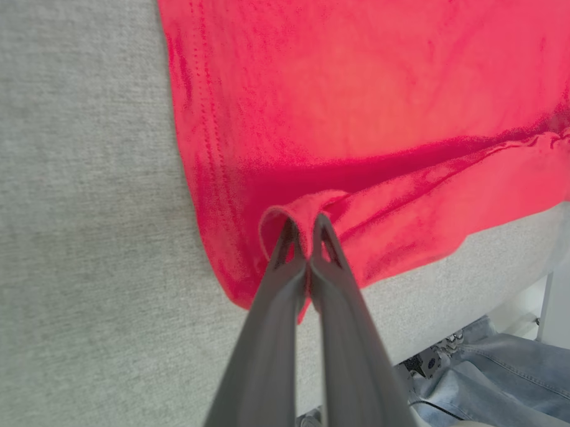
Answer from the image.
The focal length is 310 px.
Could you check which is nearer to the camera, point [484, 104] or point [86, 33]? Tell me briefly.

Point [86, 33] is the nearer one.

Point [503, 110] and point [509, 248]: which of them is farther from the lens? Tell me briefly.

The more distant is point [509, 248].

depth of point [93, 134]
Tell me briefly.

Approximately 12 centimetres.

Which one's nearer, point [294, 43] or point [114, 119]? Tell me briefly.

Closer: point [114, 119]

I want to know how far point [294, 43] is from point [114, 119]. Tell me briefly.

About 9 centimetres apart.

